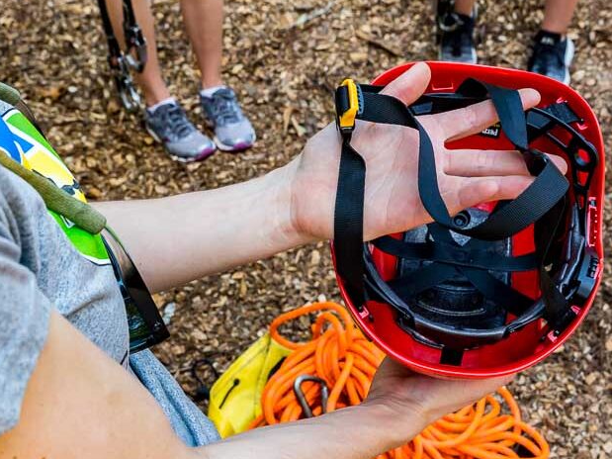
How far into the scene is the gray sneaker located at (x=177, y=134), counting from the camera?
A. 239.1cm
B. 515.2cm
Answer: A. 239.1cm
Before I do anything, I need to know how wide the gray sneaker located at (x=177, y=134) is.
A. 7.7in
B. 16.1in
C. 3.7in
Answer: C. 3.7in
